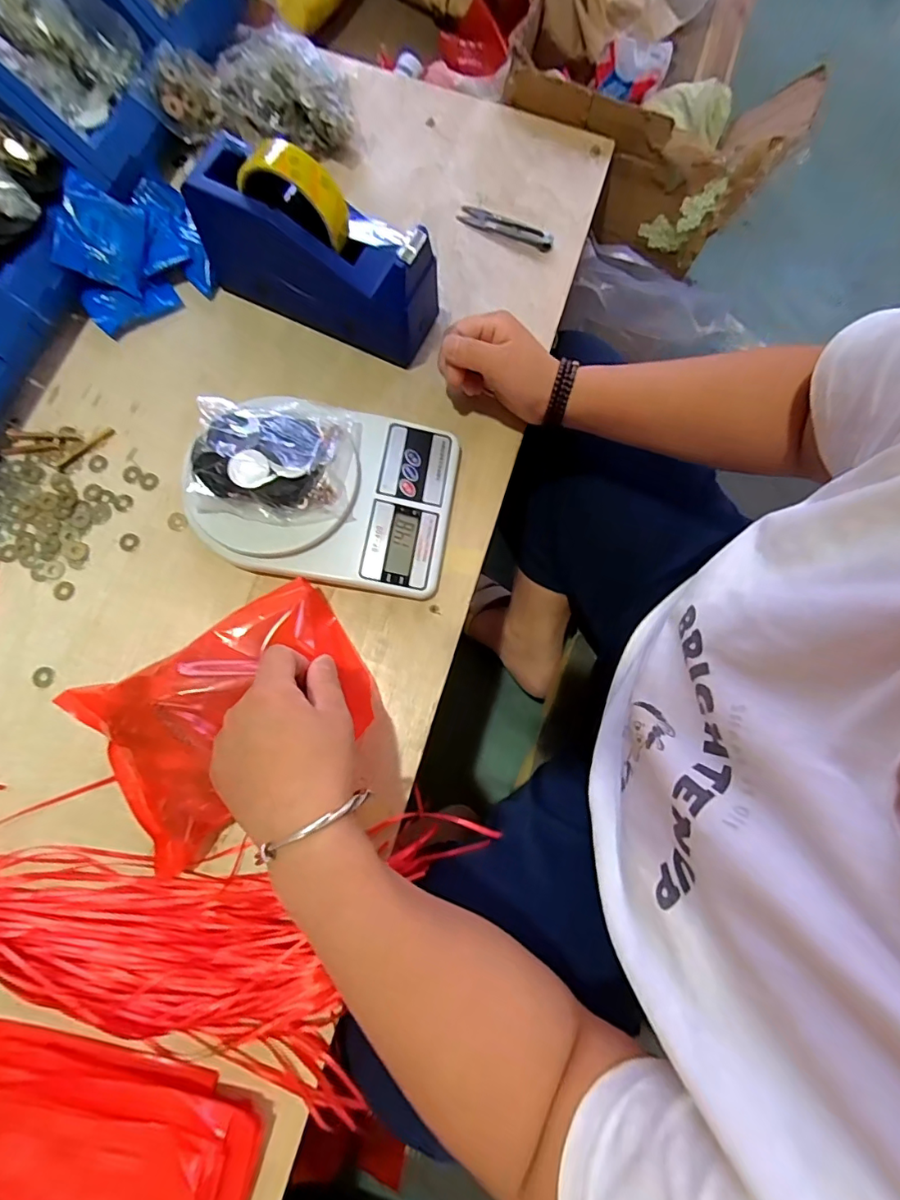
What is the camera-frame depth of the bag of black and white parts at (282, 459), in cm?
39.7
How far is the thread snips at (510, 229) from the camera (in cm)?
51.8
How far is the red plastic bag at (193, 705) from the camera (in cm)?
36.2
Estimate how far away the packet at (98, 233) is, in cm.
44.5
